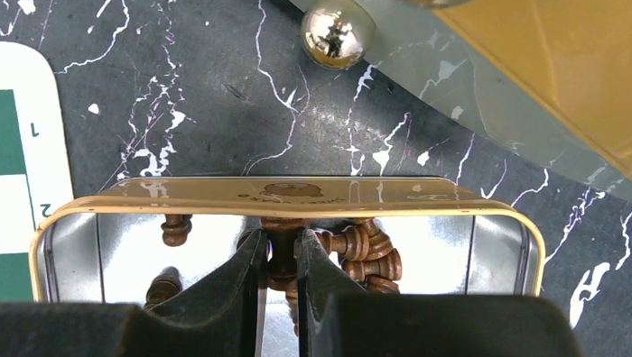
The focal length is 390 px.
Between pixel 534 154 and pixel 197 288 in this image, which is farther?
pixel 534 154

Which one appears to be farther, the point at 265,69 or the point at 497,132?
the point at 265,69

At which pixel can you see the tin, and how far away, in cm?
(281, 198), 14.2 cm

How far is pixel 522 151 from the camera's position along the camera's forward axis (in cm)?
13.8

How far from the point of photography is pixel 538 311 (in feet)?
0.112

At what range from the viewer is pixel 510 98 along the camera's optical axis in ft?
0.337

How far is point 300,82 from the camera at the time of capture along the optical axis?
0.595ft

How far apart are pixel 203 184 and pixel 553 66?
0.121 metres

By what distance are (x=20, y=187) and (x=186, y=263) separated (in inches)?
3.24

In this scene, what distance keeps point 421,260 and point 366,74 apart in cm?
9.4

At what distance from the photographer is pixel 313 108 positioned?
18.4cm

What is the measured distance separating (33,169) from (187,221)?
7.4cm

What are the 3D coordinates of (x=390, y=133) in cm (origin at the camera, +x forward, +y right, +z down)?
(19.0, 3.5, -2.1)

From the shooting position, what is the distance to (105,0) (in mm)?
166

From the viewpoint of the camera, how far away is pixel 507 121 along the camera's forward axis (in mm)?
119

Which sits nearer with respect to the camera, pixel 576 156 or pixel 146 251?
pixel 576 156

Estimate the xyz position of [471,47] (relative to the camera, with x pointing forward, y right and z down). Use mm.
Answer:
(91, 35, -30)

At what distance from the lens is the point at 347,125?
18.7 cm
